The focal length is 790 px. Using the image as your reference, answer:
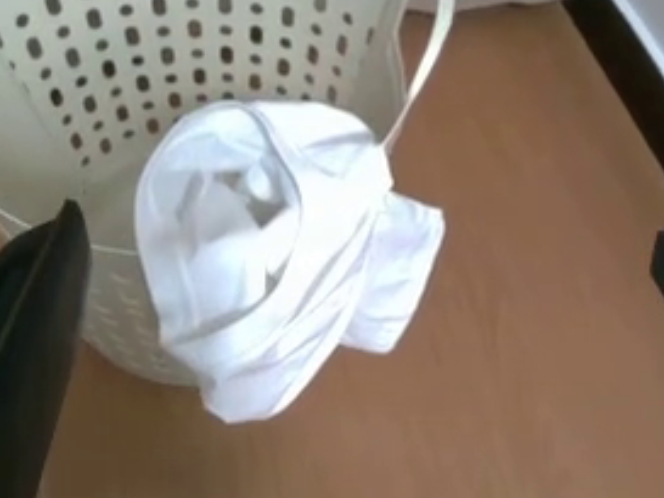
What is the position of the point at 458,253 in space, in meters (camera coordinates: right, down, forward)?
(0.156, 0.006, 0.985)

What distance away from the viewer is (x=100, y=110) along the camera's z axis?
90.0 cm

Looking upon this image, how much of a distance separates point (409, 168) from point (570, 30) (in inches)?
16.49

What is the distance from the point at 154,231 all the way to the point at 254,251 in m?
0.074

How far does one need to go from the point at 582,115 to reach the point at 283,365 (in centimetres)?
74.9

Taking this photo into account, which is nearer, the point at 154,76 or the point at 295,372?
the point at 295,372

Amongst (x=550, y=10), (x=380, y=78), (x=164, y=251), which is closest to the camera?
(x=164, y=251)

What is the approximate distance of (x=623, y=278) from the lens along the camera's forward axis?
38.49 inches

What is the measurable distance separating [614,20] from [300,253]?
2.666ft

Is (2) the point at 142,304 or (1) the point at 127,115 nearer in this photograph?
(2) the point at 142,304

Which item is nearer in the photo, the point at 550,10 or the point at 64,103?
the point at 64,103

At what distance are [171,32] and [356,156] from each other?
0.372 m

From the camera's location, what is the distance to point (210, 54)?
894mm

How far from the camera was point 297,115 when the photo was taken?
62.6 centimetres

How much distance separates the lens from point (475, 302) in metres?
0.946

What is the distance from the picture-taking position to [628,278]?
0.978 meters

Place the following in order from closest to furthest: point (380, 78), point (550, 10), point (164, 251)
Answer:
point (164, 251) → point (380, 78) → point (550, 10)

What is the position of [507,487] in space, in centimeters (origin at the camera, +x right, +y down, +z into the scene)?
(18.1, 24.9, 81.1)

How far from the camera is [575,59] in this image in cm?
121.5

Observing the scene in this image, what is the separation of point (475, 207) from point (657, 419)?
342 mm

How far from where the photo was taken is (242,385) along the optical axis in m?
0.563

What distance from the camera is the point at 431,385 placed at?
87.8 centimetres

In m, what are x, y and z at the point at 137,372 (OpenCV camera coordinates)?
(-0.212, 0.134, 0.838)
